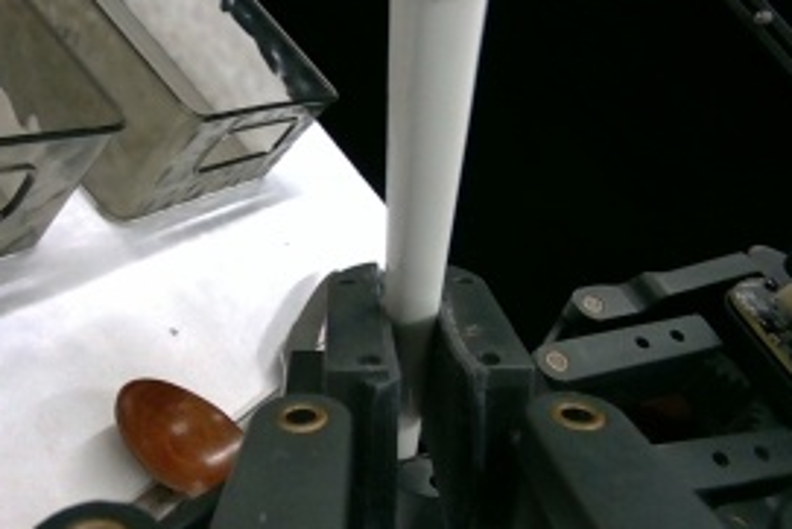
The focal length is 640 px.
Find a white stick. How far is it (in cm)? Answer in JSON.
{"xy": [422, 68], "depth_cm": 6.4}
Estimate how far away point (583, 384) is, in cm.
13.5
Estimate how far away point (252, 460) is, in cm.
6.3
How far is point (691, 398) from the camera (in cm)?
15.5
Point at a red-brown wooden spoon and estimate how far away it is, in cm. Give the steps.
Location: (182, 436)
Edge pixels: (152, 475), (191, 397)
Size in the image = sqrt((191 - 152)**2 + (475 - 397)**2) = 87 px
Physical size ~ 3.3 cm
Depth = focal length * physical size / size in the image = 640 * 3.3 / 87 = 24.3 cm
